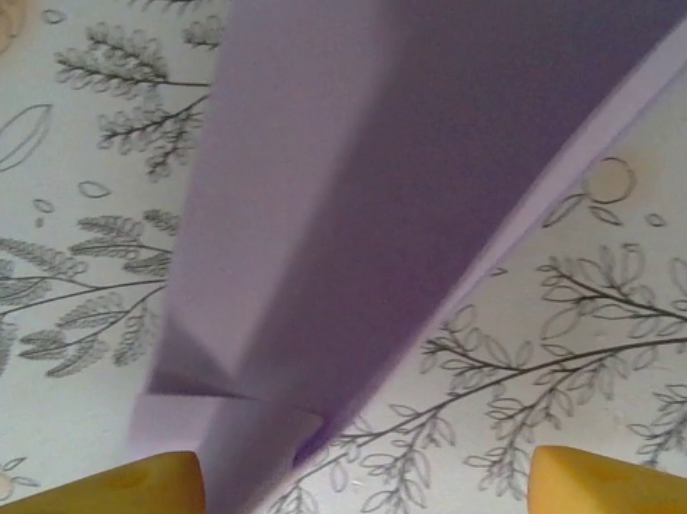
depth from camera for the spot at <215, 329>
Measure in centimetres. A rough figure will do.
About 13 centimetres from the camera.
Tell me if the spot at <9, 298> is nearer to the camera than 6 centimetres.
No.
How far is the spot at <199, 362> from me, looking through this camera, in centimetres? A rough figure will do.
Looks like 13 centimetres.
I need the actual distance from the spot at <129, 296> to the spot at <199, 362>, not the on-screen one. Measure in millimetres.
The distance is about 22 millimetres.
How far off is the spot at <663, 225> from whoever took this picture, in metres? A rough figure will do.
About 0.11 metres.
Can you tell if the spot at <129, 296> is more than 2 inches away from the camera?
Yes.
